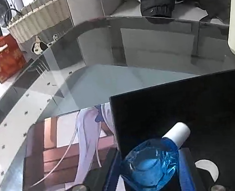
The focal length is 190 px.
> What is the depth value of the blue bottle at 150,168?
106 millimetres
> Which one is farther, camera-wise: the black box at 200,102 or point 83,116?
point 83,116
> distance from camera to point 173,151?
111 millimetres
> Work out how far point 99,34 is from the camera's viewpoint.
463 millimetres
